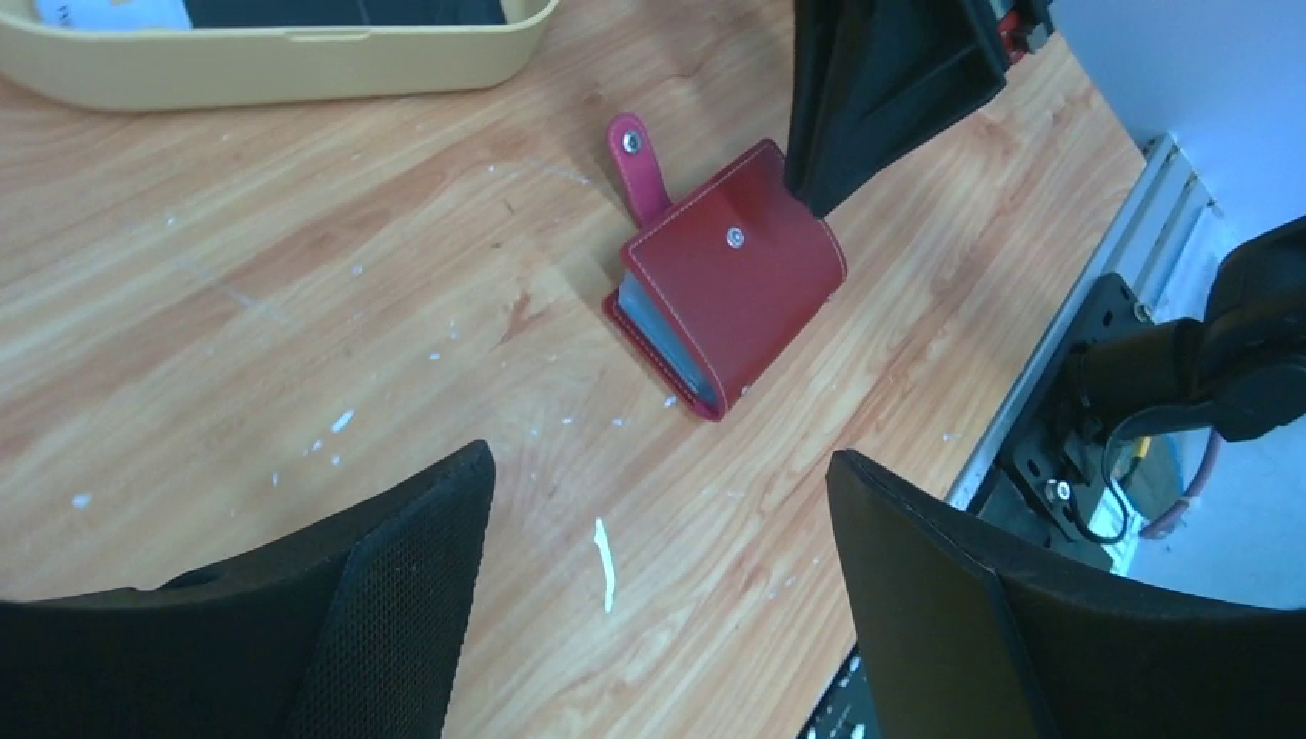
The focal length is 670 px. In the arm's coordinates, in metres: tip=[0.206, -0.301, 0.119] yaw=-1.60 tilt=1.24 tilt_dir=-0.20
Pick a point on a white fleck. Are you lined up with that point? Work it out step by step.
White fleck: pixel (601, 531)
Where the gripper would land if it went straight down: (531, 510)
Gap right in the picture ≈ 0.028 m
Gap up in the picture ≈ -0.006 m
Picture right, in the arm's axes = (cos(yaw), sin(yaw)) = (cos(-1.60), sin(-1.60)) = (-0.029, -1.000)
Picture up, in the arm's axes = (-sin(yaw), cos(yaw)) = (1.000, -0.029)
Move = gap right × picture right + gap up × picture up = 0.028 × (-0.029, -1.000) + (-0.006) × (1.000, -0.029) = (-0.007, -0.028) m
Goal = tip + move = (0.206, -0.301) + (-0.007, -0.028) = (0.199, -0.329) m
Distance to move = √((-0.007)² + (-0.028)²) = 0.029 m
Lined up (within 0.02 m)? 0.029 ≥ 0.02, so no
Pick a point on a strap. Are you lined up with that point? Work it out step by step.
Strap: pixel (627, 134)
Where the gripper would land if it went straight down: (531, 510)
Gap right in the picture ≈ 0.021 m
Gap up in the picture ≈ 0.154 m
Picture right, in the arm's axes = (cos(yaw), sin(yaw)) = (cos(-1.60), sin(-1.60)) = (-0.029, -1.000)
Picture up, in the arm's axes = (-sin(yaw), cos(yaw)) = (1.000, -0.029)
Move = gap right × picture right + gap up × picture up = 0.021 × (-0.029, -1.000) + 0.154 × (1.000, -0.029) = (0.153, -0.025) m
Goal = tip + move = (0.206, -0.301) + (0.153, -0.025) = (0.359, -0.326) m
Distance to move = √(0.153² + (-0.025)²) = 0.155 m
Lined up (within 0.02 m)? 0.155 ≥ 0.02, so no
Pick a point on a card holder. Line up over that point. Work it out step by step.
Card holder: pixel (736, 268)
Where the gripper would land if it went straight down: (531, 510)
Gap right in the picture ≈ 0.070 m
Gap up in the picture ≈ 0.101 m
Picture right, in the arm's axes = (cos(yaw), sin(yaw)) = (cos(-1.60), sin(-1.60)) = (-0.029, -1.000)
Picture up, in the arm's axes = (-sin(yaw), cos(yaw)) = (1.000, -0.029)
Move = gap right × picture right + gap up × picture up = 0.070 × (-0.029, -1.000) + 0.101 × (1.000, -0.029) = (0.099, -0.073) m
Goal = tip + move = (0.206, -0.301) + (0.099, -0.073) = (0.305, -0.374) m
Distance to move = √(0.099² + (-0.073)²) = 0.123 m
Lined up to begin with (within 0.02 m)? 0.123 ≥ 0.02, so no
